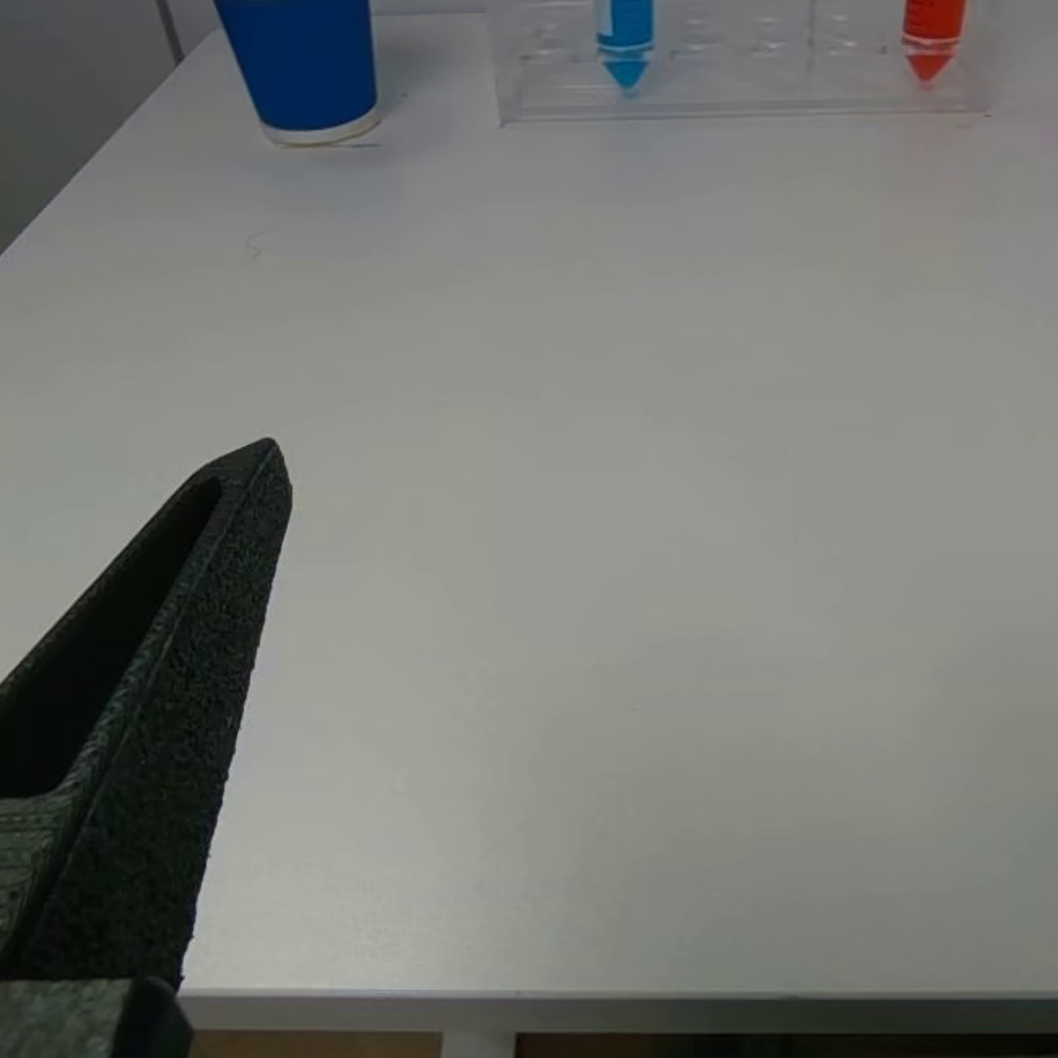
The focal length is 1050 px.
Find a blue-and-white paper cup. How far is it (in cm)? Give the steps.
Location: (312, 82)
Endpoints: (228, 35), (370, 24)
Apparent size = √((370 − 228)² + (35 − 24)²) = 142 px
Physical size ≈ 6.3 cm
Depth = focal length × physical size ÷ apparent size = 1050 × 6.3 ÷ 142 = 46.6 cm
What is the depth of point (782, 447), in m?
0.324
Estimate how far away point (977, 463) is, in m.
0.315
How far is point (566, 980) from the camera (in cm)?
20.7
